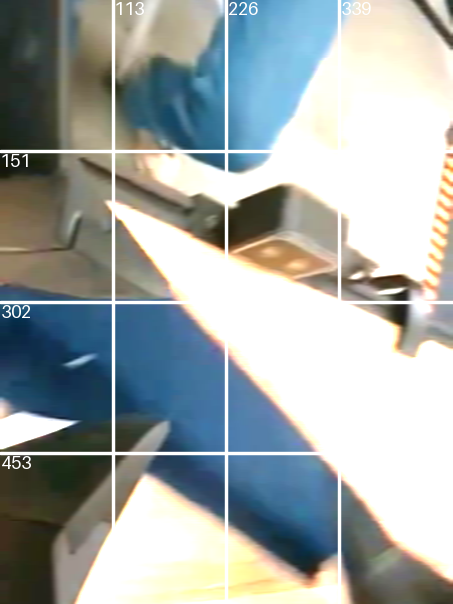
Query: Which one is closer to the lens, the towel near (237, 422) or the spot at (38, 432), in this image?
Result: spot at (38, 432)
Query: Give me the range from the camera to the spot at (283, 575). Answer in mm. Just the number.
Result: 232
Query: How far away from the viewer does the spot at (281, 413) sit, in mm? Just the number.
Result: 236
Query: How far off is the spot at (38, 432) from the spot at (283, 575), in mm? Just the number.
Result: 169
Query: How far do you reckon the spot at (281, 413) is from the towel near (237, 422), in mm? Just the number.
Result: 32
